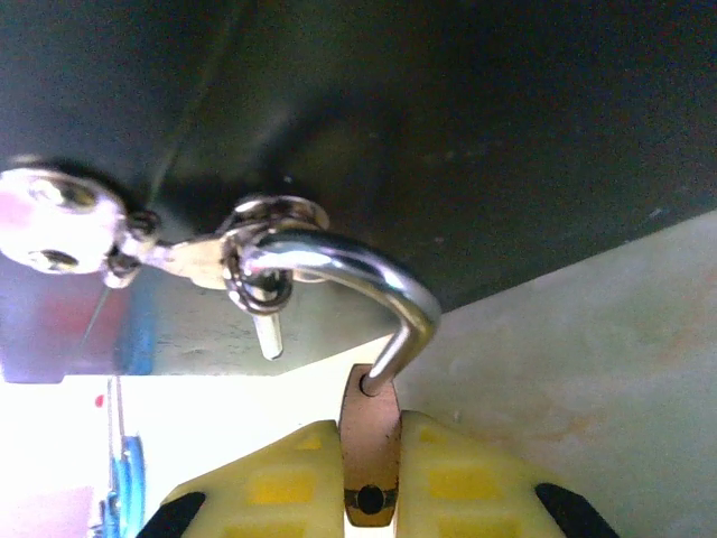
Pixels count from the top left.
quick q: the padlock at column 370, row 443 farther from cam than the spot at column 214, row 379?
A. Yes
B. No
B.

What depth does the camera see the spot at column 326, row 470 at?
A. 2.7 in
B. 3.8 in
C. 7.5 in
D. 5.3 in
A.

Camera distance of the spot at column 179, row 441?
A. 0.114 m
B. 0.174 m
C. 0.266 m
C.

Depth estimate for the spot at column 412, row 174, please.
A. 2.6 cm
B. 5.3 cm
B.

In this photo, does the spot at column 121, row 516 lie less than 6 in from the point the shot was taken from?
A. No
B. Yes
A.

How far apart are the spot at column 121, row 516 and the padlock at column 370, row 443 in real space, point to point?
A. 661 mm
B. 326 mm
B.

